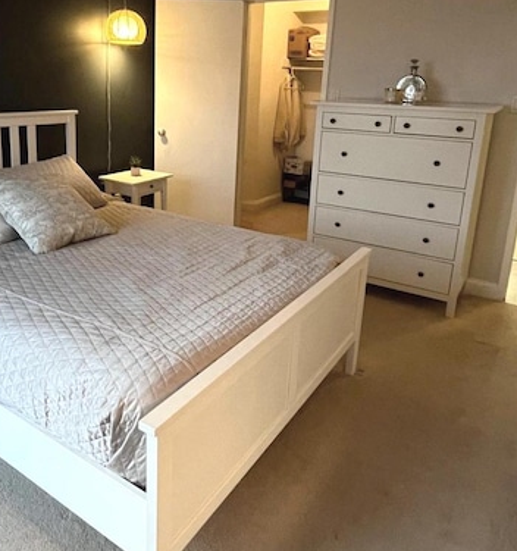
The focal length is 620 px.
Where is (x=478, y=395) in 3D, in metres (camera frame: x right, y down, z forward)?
(1.05, 0.59, 3.09)

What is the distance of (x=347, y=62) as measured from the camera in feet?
15.4

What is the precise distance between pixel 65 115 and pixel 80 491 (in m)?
2.91

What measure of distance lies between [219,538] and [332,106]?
306cm

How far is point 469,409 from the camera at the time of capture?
2961mm

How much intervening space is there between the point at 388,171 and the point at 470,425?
1886mm

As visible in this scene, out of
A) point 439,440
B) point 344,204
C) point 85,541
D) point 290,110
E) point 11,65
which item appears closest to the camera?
point 85,541

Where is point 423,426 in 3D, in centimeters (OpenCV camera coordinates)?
(72, 68, 278)

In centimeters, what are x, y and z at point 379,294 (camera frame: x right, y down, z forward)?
(84, 15, 448)

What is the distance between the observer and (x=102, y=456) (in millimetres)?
1595

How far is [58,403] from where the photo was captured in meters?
1.69

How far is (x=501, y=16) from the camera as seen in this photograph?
13.5 ft

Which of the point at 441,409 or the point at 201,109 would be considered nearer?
the point at 441,409

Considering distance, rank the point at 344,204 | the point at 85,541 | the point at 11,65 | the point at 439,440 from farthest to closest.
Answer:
the point at 344,204, the point at 11,65, the point at 439,440, the point at 85,541

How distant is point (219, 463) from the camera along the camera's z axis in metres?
1.80

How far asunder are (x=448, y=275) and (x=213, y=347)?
255cm

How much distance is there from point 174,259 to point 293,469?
40.5 inches

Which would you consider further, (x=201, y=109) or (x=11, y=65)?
(x=201, y=109)

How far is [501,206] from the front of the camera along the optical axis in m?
4.35

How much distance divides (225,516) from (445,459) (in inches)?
38.8

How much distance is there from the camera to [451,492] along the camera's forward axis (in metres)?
2.33

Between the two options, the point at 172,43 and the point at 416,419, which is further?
the point at 172,43

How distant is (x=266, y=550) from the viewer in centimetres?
195
